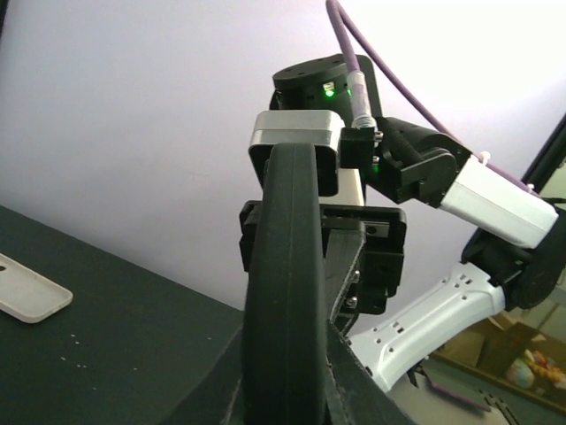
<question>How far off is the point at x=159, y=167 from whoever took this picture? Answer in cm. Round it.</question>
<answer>approx. 69 cm</answer>
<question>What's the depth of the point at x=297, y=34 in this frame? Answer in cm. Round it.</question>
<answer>approx. 61 cm</answer>
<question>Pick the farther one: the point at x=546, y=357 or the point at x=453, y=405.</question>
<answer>the point at x=546, y=357</answer>
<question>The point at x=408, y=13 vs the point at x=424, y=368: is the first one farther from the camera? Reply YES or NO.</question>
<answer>NO</answer>
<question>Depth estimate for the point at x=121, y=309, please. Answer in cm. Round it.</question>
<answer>approx. 54 cm</answer>
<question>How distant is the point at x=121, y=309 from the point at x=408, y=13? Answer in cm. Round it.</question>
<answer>approx. 68 cm</answer>
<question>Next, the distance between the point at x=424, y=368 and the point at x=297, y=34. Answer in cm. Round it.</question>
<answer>approx. 76 cm</answer>
